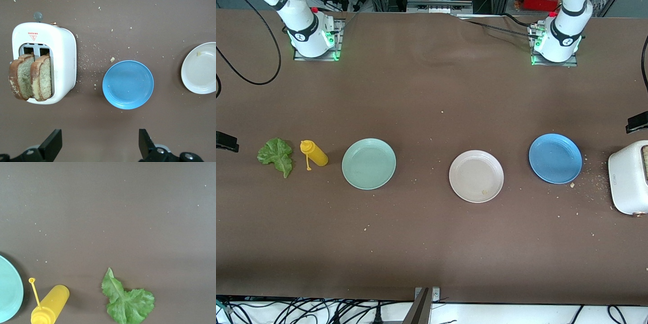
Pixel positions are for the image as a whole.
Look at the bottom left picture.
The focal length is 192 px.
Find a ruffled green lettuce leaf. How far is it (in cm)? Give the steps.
Location: (126, 302)
Opposite edges: (101, 288), (147, 315)
Size in pixels = √((147 - 101)² + (315 - 288)²) = 53 px
Physical size ≈ 14.5 cm
Distance = focal length × physical size / size in pixels = 192 × 14.5 / 53 = 52.5 cm
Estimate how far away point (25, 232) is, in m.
0.467
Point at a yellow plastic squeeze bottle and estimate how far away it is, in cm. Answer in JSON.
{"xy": [50, 307], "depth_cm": 37.4}
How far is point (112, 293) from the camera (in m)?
0.496
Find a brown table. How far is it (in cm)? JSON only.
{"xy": [150, 210], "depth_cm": 45.6}
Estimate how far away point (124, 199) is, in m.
0.450
